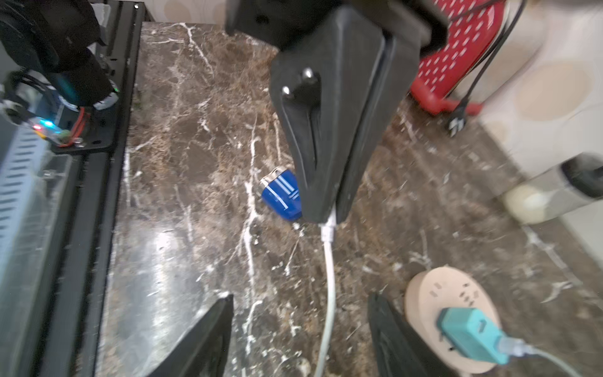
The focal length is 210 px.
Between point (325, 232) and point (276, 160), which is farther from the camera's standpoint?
point (276, 160)

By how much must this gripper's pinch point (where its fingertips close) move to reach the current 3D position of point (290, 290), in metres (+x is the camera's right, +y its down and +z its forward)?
(-0.013, 0.065, 0.158)

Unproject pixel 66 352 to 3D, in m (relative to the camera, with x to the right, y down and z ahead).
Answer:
(-0.219, 0.144, 0.197)

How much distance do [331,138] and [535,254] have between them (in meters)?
0.459

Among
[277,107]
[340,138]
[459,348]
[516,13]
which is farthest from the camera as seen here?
[516,13]

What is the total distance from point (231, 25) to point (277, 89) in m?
0.034

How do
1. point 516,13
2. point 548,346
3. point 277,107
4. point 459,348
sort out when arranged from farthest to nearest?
point 516,13, point 548,346, point 459,348, point 277,107

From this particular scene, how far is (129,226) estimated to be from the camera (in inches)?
10.20

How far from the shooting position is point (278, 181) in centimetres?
28.4

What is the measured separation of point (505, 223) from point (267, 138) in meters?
0.427

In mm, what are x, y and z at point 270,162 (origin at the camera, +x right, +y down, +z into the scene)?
(-48, -37, 337)

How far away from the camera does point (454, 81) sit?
405 millimetres

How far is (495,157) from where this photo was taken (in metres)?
0.436

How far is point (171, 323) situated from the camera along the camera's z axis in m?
0.221

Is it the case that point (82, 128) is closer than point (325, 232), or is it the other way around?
point (325, 232)

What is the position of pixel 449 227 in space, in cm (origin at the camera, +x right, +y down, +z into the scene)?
(23.7, 6.0, 33.5)

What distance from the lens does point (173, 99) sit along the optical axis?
0.366 metres

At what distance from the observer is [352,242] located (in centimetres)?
29.6

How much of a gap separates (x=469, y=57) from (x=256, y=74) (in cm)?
39.8

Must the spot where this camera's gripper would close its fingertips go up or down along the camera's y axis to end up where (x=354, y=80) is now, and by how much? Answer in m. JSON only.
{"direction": "up", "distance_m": 0.089}

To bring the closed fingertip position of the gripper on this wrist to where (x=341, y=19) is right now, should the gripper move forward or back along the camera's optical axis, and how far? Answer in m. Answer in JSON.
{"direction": "back", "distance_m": 0.023}

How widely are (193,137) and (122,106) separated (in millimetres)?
126

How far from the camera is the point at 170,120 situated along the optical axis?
13.59 inches

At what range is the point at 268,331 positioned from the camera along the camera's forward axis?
0.231 meters

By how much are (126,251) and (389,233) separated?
0.342m

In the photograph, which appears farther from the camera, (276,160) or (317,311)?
(276,160)

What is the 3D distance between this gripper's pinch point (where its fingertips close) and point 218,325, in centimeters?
3.6
